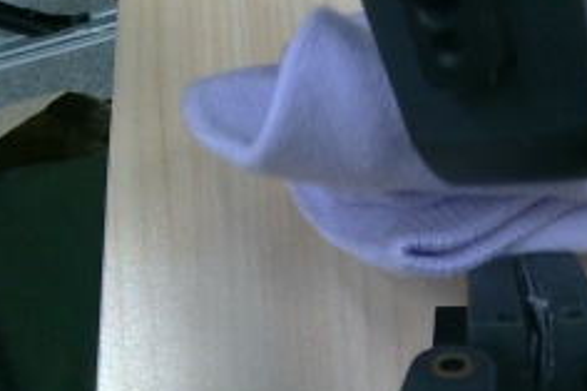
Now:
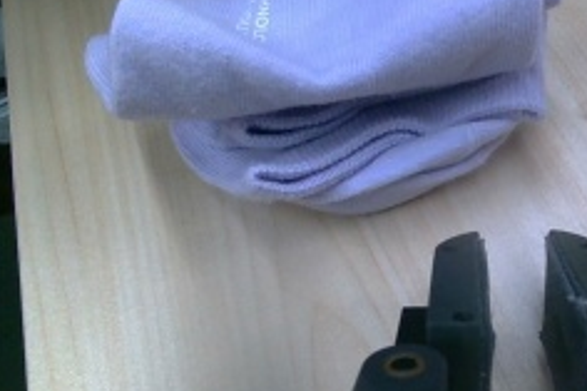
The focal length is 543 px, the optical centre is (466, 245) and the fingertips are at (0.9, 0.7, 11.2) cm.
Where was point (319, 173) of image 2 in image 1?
[469, 246]
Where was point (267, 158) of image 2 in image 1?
[406, 220]
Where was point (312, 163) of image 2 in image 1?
[459, 232]
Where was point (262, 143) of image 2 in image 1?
[404, 202]
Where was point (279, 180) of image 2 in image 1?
[425, 253]
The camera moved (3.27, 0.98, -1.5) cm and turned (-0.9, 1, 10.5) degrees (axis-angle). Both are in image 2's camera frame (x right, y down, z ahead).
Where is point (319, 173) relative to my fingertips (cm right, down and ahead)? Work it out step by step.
Match in image 1: (469, 246)
Lens distortion: small
Without the rotation = (469, 246) rotated by (0.9, -1, -10.5) degrees = (459, 238)
Shift in x = 459 - 319 = 140 px
Pixels from centre = 459 - 466 = -7 px
Depth = (focal length * move right - pixels from centre * move ahead) / shift = (543 * 3.27 - (-7) * (-1.5)) / 140 = (1775.61 - 10.5) / 140 = 1765.11 / 140 = 12.6 cm
Right of the camera = (x - centre x) * depth / focal length = (319 - 466) * 12.6 / 543 = -3.4 cm
Down from the camera = (y - centre y) * depth / focal length = (173 - 245) * 12.6 / 543 = -1.7 cm
Offset = (right, down, depth) - fingertips = (-3.4, -1.7, 12.6) - (0.9, 0.7, 11.2) = (-4.3, -2.4, 1.4) cm
Would the fingertips close on that exact spot? no
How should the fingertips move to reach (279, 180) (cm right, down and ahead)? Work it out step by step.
Match in image 1: (425, 253)
Lens distortion: small
Without the rotation = (425, 253) rotated by (0.9, -1, -10.5) degrees = (417, 253)
Shift in x = 417 - 279 = 138 px
Pixels from centre = 417 - 466 = -49 px
Depth = (focal length * move right - pixels from centre * move ahead) / shift = (543 * 3.27 - (-49) * (-1.5)) / 138 = (1775.61 - 73.5) / 138 = 1702.11 / 138 = 12.3 cm
Right of the camera = (x - centre x) * depth / focal length = (279 - 466) * 12.3 / 543 = -4.2 cm
Down from the camera = (y - centre y) * depth / focal length = (180 - 245) * 12.3 / 543 = -1.5 cm
Offset = (right, down, depth) - fingertips = (-4.2, -1.5, 12.3) - (0.9, 0.7, 11.2) = (-5.1, -2.2, 1.1) cm
Would the fingertips close on that exact spot? no
